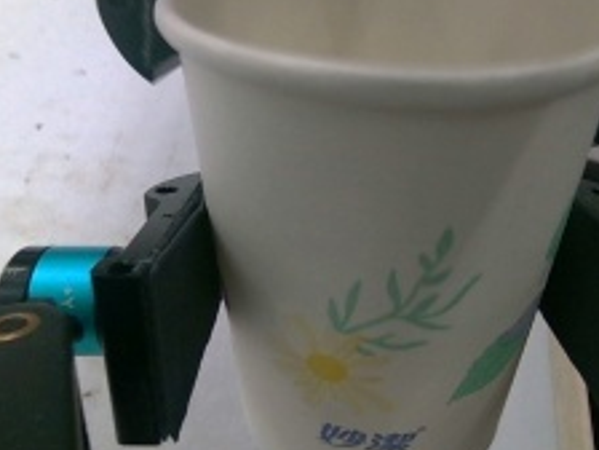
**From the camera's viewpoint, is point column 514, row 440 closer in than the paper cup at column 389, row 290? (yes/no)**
no

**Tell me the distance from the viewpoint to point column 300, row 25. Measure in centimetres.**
roughly 10.0 centimetres

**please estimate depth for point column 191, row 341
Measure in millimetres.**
roughly 86 millimetres

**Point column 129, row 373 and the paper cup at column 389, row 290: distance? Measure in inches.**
roughly 1.4 inches

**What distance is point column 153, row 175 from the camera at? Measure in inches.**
roughly 8.8 inches

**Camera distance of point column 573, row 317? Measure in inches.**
roughly 3.5 inches

